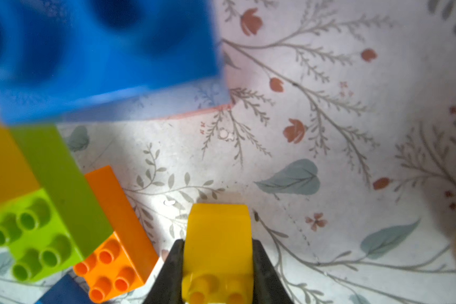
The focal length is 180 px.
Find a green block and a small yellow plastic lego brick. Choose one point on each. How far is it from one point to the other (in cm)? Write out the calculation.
Green block: pixel (39, 141), depth ~ 7.7 cm
Small yellow plastic lego brick: pixel (218, 245), depth ~ 8.4 cm
Offset across the image ~ 9.0 cm
Depth offset = 8.4 - 7.7 = 0.7 cm
Total distance = sqrt(offset across the image**2 + depth offset**2) = sqrt(9.0**2 + 0.7**2) = 9.0 cm
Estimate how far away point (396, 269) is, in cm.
10.0
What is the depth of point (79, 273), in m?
0.10
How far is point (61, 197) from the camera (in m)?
0.08
